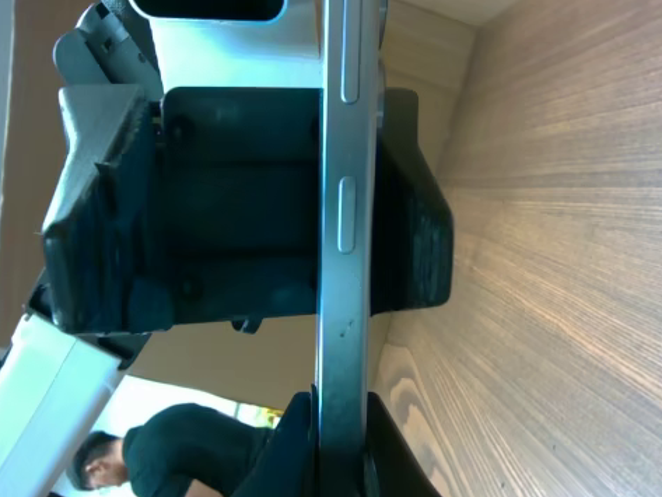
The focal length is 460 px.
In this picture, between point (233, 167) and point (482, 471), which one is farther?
point (482, 471)

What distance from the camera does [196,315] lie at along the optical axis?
0.134m

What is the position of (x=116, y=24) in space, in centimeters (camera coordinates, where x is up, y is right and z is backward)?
(9.3, -8.8, -18.8)

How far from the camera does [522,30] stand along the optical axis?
60.3 centimetres

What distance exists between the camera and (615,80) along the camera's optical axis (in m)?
0.395

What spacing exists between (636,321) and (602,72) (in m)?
0.242

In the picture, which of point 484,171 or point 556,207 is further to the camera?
point 484,171

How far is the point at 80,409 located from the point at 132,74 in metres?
0.176

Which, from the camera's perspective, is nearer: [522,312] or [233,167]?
[233,167]

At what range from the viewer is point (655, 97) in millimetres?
345

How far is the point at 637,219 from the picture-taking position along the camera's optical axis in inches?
13.23

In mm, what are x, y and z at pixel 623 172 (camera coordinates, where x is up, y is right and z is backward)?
(61, 238, -360)

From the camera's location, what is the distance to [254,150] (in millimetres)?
128

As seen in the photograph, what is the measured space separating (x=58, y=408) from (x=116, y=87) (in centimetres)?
20.2

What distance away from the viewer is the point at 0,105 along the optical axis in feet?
7.916

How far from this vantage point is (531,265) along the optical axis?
0.459 metres

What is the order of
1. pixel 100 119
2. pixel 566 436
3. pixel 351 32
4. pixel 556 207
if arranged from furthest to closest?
pixel 556 207 > pixel 566 436 > pixel 100 119 > pixel 351 32

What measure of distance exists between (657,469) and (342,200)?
12.76 inches

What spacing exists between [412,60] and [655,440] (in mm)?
680

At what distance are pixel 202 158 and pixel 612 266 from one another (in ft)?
1.128

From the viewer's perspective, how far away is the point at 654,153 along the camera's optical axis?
334mm

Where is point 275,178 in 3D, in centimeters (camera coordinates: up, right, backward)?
(2.0, -1.6, -13.0)

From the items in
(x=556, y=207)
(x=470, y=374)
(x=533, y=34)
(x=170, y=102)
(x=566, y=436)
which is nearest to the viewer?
(x=170, y=102)
